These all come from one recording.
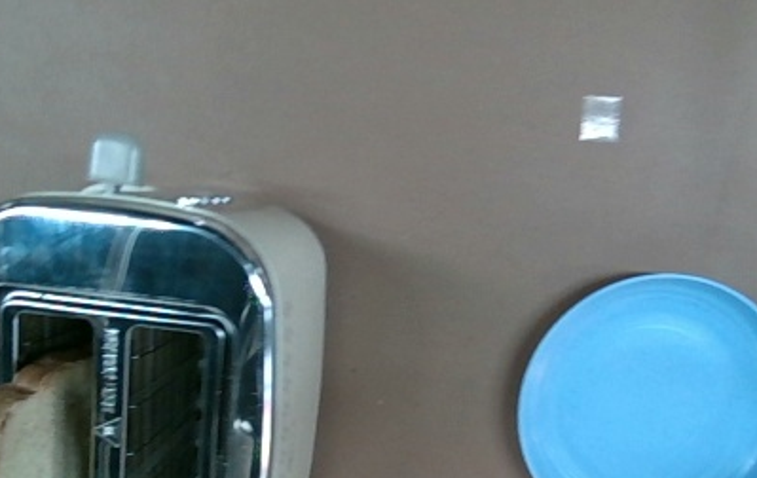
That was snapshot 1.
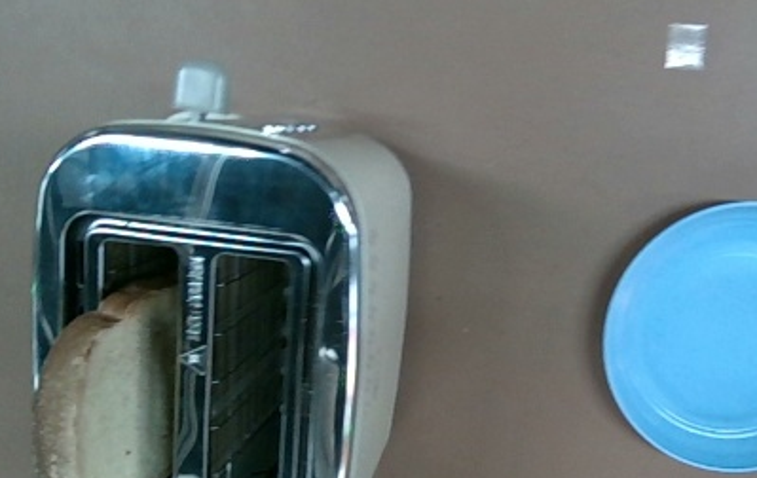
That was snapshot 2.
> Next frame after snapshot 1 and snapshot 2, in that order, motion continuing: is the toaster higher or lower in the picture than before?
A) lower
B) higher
B
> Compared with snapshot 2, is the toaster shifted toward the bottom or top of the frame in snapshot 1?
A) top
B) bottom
B
